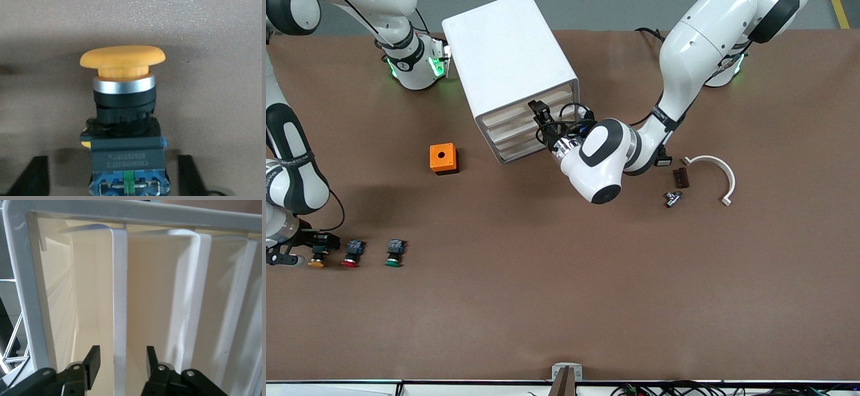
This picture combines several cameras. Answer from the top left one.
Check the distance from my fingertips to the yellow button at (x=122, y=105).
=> 4.9 cm
